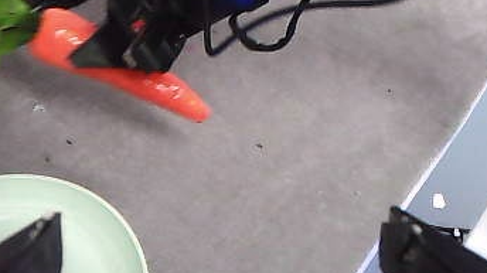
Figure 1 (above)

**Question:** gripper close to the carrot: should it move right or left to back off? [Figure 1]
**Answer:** right

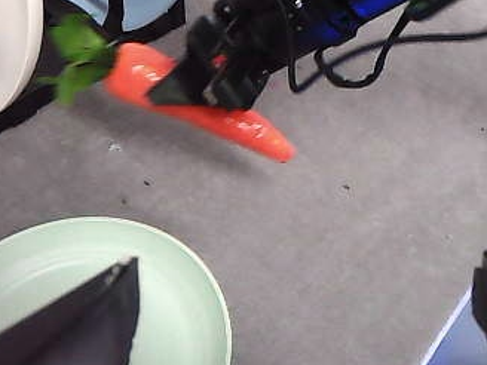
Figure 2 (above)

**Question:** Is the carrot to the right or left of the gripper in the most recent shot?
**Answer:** left

